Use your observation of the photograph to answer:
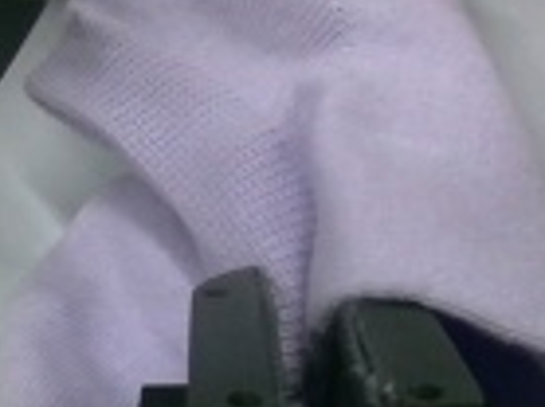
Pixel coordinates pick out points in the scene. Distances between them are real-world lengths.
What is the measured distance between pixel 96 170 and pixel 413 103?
7.1cm

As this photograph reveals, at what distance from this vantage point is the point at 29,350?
10.7cm

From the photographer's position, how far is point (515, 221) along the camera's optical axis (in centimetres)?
9.0

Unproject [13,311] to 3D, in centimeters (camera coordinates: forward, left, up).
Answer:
(11.8, 3.7, -1.5)

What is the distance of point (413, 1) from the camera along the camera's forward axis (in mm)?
117

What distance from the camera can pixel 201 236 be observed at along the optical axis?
101mm

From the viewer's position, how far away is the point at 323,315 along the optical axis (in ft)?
0.29

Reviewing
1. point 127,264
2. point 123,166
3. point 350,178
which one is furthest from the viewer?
point 123,166

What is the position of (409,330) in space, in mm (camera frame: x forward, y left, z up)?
(78, -12, -12)

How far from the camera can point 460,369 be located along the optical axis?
0.07m

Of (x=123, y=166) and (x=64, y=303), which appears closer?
(x=64, y=303)

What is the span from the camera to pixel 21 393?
101 mm

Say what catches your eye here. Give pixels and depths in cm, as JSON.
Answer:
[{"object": "sock", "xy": [315, 154], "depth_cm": 9.8}]

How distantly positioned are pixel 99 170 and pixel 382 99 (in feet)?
0.22

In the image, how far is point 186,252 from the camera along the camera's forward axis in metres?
0.11

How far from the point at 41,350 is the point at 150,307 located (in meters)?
0.01

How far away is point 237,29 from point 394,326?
0.171 feet
